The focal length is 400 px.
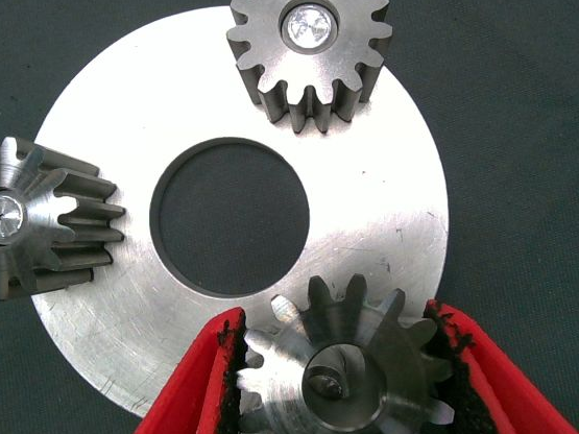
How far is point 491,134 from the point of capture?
0.137 m

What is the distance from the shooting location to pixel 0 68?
0.144 m

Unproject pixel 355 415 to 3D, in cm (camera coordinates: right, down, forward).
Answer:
(1.2, 3.7, 7.4)

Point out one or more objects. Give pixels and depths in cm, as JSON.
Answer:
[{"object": "larger gear", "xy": [350, 379], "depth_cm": 7.8}]

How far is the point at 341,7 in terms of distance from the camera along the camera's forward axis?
10.6 centimetres

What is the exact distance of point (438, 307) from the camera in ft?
0.298

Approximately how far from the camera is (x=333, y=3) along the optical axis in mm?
106

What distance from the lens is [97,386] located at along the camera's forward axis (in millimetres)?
131

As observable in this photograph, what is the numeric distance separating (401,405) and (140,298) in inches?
3.57

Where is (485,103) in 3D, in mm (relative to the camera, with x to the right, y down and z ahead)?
(69, -40, 138)

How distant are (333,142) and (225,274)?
57 mm

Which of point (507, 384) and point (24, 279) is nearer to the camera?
point (507, 384)

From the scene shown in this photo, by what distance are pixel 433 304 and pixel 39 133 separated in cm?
13.3

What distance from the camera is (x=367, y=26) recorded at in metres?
0.105

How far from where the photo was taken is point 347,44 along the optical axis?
10.5 cm

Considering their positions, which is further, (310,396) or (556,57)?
(556,57)

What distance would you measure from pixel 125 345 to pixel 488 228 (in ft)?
0.418
